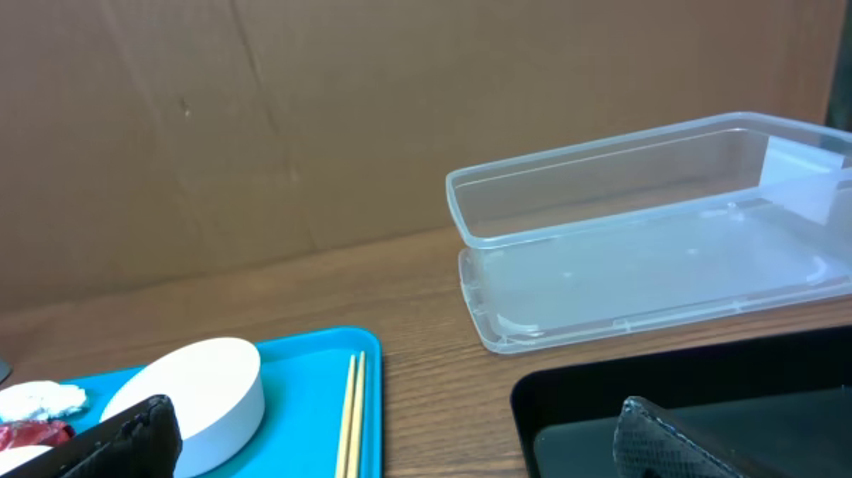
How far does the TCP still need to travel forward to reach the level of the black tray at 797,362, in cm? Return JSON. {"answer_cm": 15.6}
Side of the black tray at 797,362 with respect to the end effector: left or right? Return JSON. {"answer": "right"}
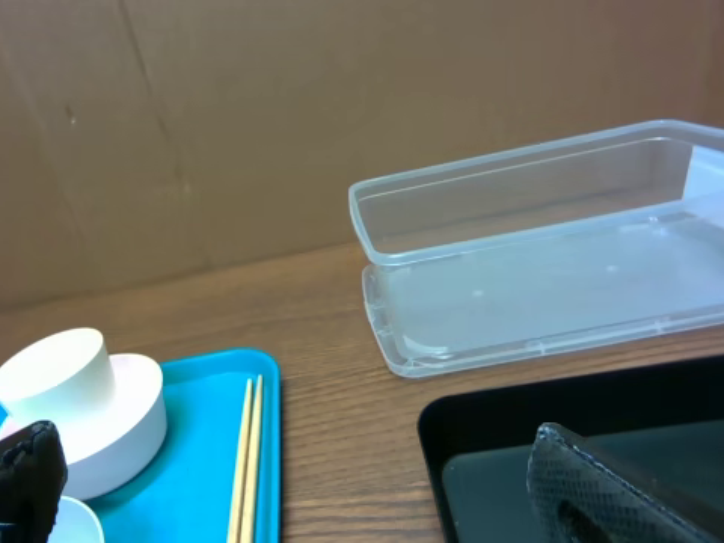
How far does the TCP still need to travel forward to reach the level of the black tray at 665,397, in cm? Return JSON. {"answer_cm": 15.7}
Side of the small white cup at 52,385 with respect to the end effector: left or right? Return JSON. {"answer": "left"}
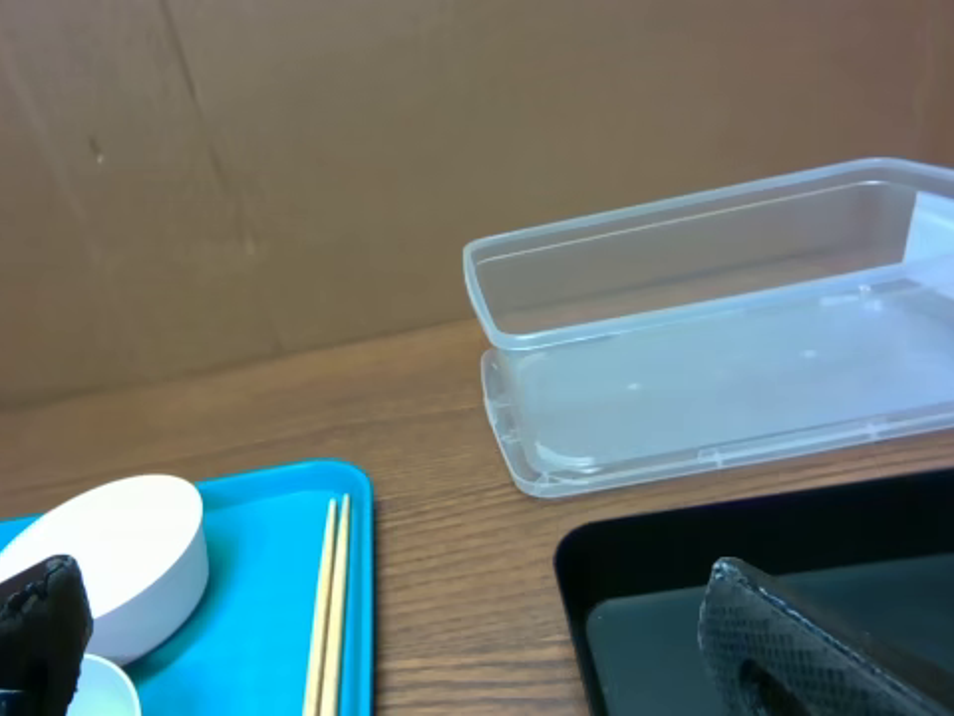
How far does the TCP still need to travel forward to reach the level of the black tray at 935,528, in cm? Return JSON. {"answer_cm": 15.6}
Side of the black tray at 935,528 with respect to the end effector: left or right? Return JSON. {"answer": "right"}
